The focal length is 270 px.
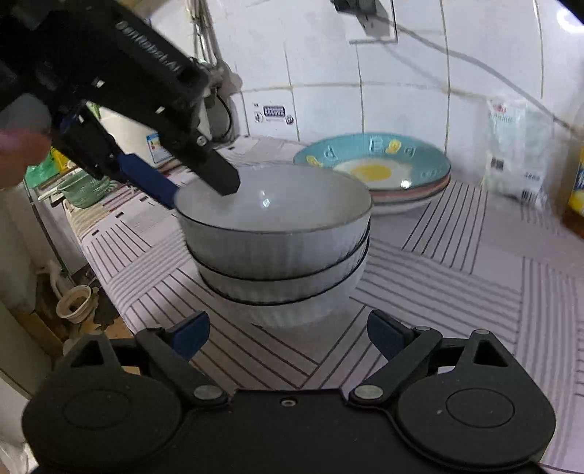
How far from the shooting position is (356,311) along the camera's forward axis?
0.650ft

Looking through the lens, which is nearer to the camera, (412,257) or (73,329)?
(412,257)

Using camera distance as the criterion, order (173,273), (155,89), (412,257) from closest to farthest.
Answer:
1. (155,89)
2. (412,257)
3. (173,273)

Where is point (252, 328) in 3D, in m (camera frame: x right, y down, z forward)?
(-0.027, 0.060, 0.201)

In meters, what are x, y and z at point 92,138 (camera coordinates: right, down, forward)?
(-0.125, -0.072, 0.127)

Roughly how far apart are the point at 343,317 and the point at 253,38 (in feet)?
1.865

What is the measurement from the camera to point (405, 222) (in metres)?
0.272

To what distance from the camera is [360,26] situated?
11.94 inches

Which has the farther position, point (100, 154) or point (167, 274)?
point (167, 274)

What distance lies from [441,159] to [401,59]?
0.596 ft

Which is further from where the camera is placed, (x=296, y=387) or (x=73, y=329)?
(x=73, y=329)

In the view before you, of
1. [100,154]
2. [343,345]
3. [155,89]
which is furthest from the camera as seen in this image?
[343,345]

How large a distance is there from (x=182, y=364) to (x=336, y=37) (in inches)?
19.53

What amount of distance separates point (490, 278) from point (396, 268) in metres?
0.094

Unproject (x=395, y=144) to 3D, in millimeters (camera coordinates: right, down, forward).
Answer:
(161, -159, 356)

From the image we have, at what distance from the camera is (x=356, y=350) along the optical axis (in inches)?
6.78

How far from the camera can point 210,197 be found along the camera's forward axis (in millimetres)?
177

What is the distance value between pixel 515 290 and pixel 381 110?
0.350 meters

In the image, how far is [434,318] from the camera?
0.581 feet

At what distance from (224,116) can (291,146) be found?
25.1 centimetres

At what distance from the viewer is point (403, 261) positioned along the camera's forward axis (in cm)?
22.9

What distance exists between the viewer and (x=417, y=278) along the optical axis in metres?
0.210

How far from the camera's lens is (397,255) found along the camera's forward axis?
0.236 meters
